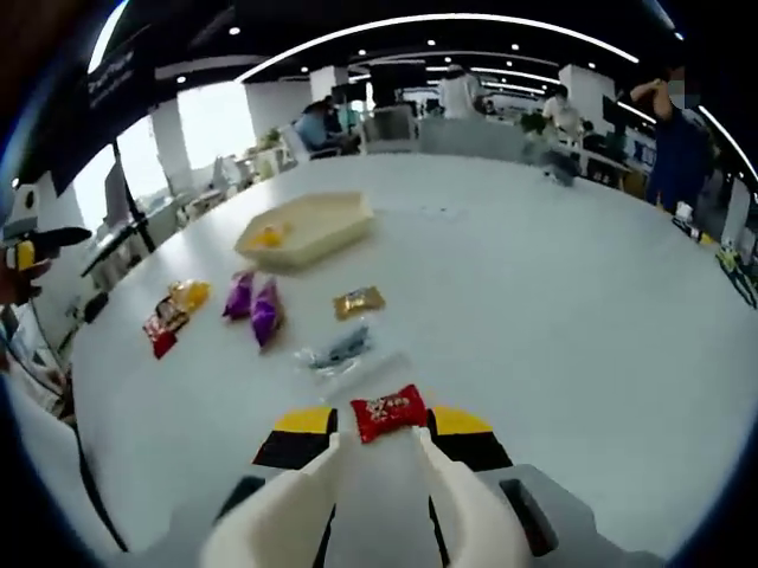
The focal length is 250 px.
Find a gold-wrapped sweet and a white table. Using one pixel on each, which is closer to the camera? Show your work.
Gold-wrapped sweet: pixel (357, 302), depth ≈ 22.8 cm
White table: pixel (569, 308), depth ≈ 19.5 cm
Compare the depths: 19.5 < 22.8
Answer: white table
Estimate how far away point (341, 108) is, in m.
3.058
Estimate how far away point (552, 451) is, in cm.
10.7
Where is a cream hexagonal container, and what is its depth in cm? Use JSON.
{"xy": [304, 227], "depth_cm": 37.0}
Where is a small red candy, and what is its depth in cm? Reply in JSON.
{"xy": [390, 410], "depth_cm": 14.2}
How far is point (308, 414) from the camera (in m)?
0.093
